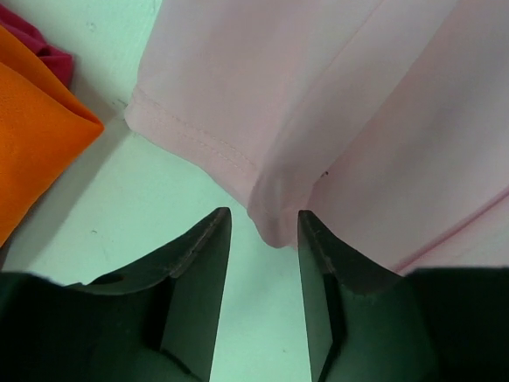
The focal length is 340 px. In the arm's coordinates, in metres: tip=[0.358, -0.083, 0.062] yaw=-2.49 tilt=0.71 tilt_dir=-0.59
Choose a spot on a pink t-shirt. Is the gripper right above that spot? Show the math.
Pink t-shirt: at (393, 93)
Where the gripper would land: (276, 203)
Gap right in the picture ≈ 0.051 m
Gap up in the picture ≈ 0.053 m
Picture right, in the arm's axes = (cos(yaw), sin(yaw)) = (cos(-2.49), sin(-2.49)) = (-0.795, -0.606)
Picture up, in the arm's axes = (-sin(yaw), cos(yaw)) = (0.606, -0.795)
Move = gap right * picture right + gap up * picture up = 0.051 * (-0.795, -0.606) + 0.053 * (0.606, -0.795) = (-0.008, -0.073) m
Goal = tip + move = (0.358, -0.083) + (-0.008, -0.073) = (0.350, -0.156) m
Length of the move = sqrt((-0.008)^2 + (-0.073)^2) = 0.073 m
Lined up (within 0.02 m)? 0.073 >= 0.02, so no
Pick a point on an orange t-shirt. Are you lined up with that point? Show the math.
Orange t-shirt: at (35, 137)
Where the gripper would land: (276, 203)
Gap right in the picture ≈ -0.115 m
Gap up in the picture ≈ 0.031 m
Picture right, in the arm's axes = (cos(yaw), sin(yaw)) = (cos(-2.49), sin(-2.49)) = (-0.795, -0.606)
Picture up, in the arm's axes = (-sin(yaw), cos(yaw)) = (0.606, -0.795)
Move = gap right * picture right + gap up * picture up = -0.115 * (-0.795, -0.606) + 0.031 * (0.606, -0.795) = (0.110, 0.045) m
Goal = tip + move = (0.358, -0.083) + (0.110, 0.045) = (0.468, -0.038) m
Length of the move = sqrt(0.110^2 + 0.045^2) = 0.119 m
Lined up (within 0.02 m)? 0.119 >= 0.02, so no
